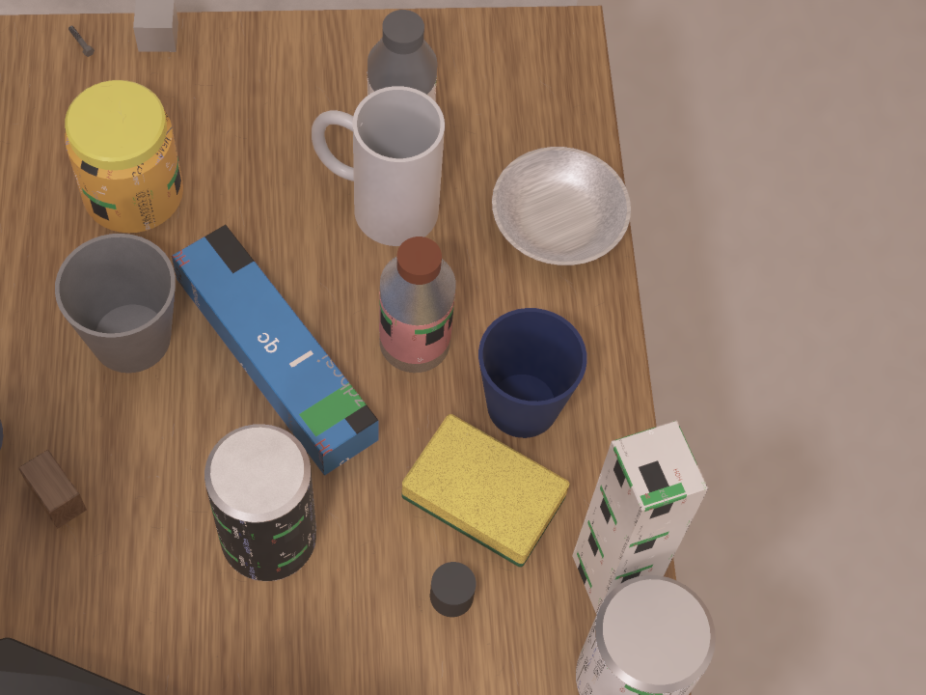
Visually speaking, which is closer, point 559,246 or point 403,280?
point 403,280

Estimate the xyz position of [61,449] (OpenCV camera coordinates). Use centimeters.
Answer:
(-28.4, 7.2, 109.9)

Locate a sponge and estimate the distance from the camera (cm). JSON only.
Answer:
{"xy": [484, 489], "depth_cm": 107.3}

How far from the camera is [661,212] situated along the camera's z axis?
2.09 meters

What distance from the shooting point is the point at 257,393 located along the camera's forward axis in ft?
3.69

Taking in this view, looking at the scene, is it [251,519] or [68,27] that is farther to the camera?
[68,27]

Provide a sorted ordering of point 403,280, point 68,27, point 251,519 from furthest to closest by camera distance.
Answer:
point 68,27 > point 403,280 > point 251,519

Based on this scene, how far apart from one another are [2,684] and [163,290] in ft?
2.19

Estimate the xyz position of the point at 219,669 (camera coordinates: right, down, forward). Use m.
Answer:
(-0.162, 0.214, 1.034)

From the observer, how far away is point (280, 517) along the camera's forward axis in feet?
3.15

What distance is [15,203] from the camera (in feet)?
3.90

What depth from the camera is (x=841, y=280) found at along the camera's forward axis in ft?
6.75

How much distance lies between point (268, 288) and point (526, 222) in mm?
210

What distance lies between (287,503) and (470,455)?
16.9 cm

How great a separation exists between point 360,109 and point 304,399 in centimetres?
20.9

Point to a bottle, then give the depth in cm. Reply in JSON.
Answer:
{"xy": [416, 306], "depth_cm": 105.8}

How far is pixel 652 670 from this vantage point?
936 mm

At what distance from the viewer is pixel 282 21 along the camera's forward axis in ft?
4.20

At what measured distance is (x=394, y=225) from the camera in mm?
1161
